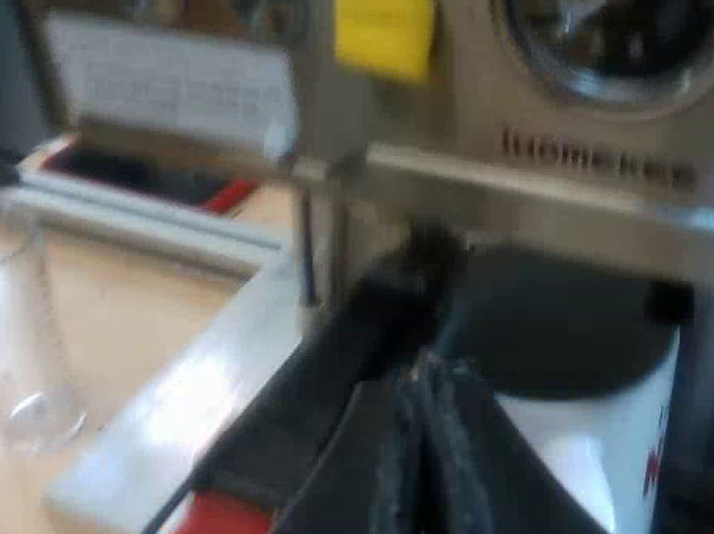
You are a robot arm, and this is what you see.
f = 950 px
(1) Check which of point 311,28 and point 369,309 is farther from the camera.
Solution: I'd go with point 369,309.
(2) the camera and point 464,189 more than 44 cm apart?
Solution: No.
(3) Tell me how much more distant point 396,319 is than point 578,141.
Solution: 5.5 cm more distance.
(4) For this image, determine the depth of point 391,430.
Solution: I'd say 9.8 cm.
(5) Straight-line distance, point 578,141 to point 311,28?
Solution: My estimate is 6.0 cm.
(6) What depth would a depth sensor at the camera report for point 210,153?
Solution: Estimated at 23.1 cm.
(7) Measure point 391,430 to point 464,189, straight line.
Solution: I'd say 11.0 cm.
